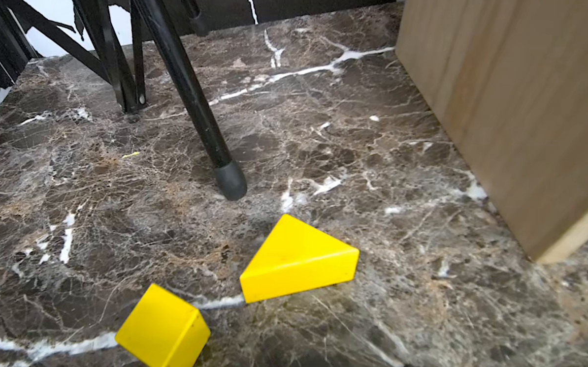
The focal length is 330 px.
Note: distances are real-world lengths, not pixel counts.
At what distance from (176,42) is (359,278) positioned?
0.15 meters

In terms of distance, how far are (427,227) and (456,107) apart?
80mm

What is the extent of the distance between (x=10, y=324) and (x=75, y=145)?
142 millimetres

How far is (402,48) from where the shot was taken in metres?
0.30

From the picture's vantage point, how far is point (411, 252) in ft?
0.63

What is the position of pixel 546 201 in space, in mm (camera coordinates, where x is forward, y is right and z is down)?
(175, 114, 9)

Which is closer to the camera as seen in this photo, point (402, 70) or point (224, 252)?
point (224, 252)

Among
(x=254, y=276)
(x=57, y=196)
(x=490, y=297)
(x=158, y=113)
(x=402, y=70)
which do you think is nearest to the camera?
(x=254, y=276)

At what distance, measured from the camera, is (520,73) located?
0.18 metres

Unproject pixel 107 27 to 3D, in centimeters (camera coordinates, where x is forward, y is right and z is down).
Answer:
(22.0, -13.3, -10.4)

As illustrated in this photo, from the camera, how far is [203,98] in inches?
7.19

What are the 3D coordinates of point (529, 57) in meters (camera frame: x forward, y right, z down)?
(0.175, 0.105, -0.054)

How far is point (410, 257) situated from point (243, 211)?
9.8 cm

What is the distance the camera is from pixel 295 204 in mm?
212

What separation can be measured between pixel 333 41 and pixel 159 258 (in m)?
0.26

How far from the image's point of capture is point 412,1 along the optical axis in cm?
27.8

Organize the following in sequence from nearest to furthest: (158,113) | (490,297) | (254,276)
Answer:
(254,276)
(490,297)
(158,113)

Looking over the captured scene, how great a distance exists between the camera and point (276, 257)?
0.515ft

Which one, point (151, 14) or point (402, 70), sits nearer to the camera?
point (151, 14)

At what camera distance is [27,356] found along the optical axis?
0.15m

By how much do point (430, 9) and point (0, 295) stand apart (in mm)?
332

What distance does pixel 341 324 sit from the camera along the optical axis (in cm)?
16.7

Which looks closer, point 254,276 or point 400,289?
point 254,276
